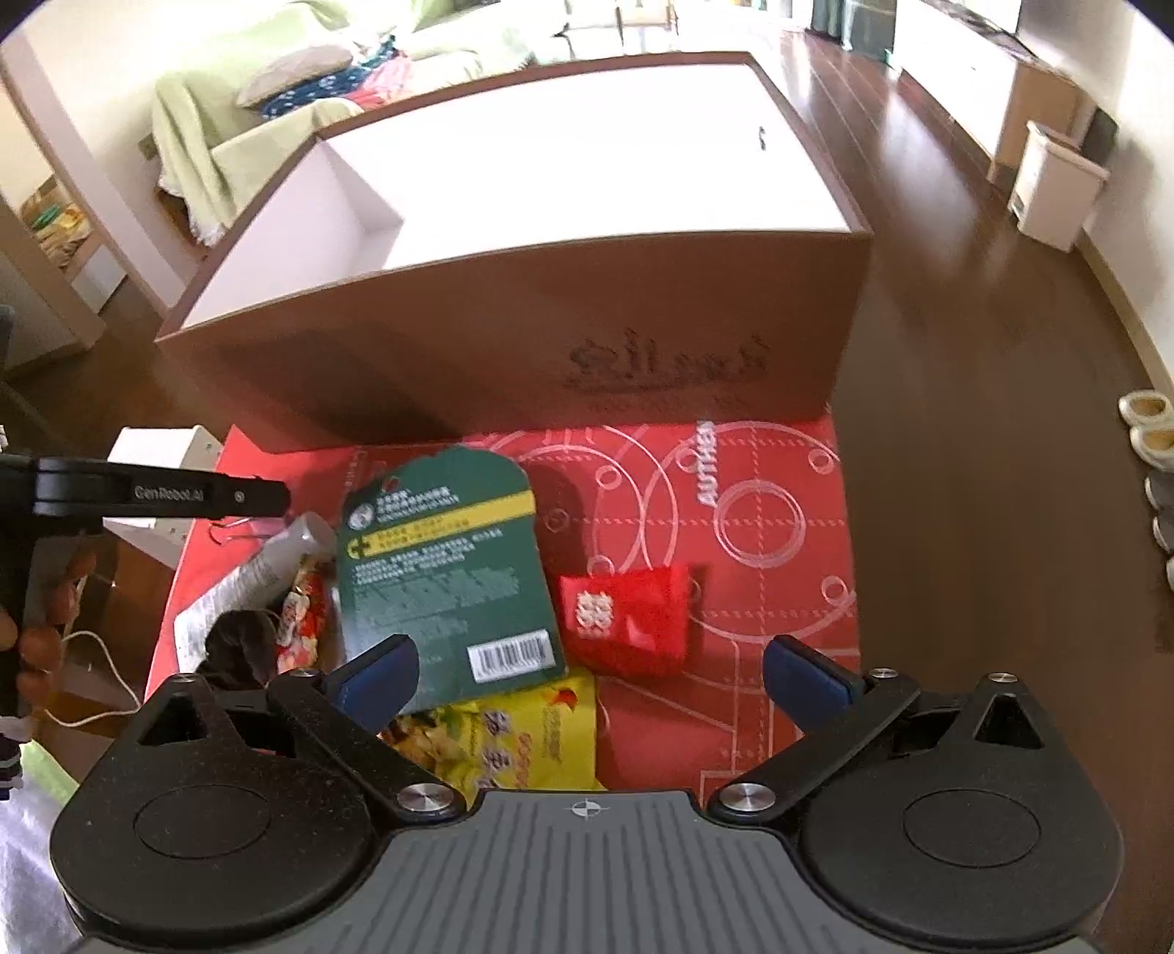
How far is the brown cardboard box seen at column 450, row 306 located from the red snack packet seen at column 625, row 624 (m)?
0.146 metres.
I'd like to know the width of the red snack packet seen at column 625, row 624. Give it in m.
0.051 metres.
